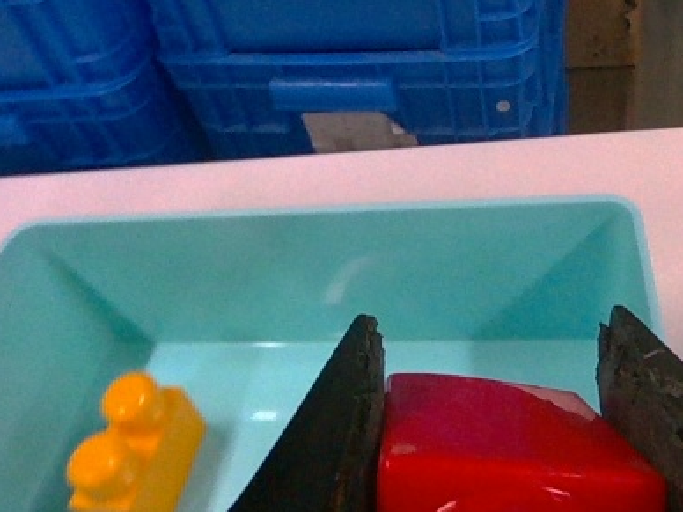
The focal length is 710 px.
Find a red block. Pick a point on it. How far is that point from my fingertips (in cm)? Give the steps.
Where the fingertips would meet: at (489, 345), depth ≈ 10.1 cm
Red block: at (514, 482), depth ≈ 7.7 cm
Ahead = object depth − fingertip depth = 7.7 − 10.1 = -2.4 cm
Right of the fingertips ≈ 0.1 cm
Down from the fingertips ≈ 0.9 cm
Total distance = √(ahead² + right² + down²) = √((-2.4)² + 0.1² + 0.9²) = 2.6 cm
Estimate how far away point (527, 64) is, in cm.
54.6
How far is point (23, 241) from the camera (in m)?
0.365
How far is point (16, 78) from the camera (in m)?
0.579
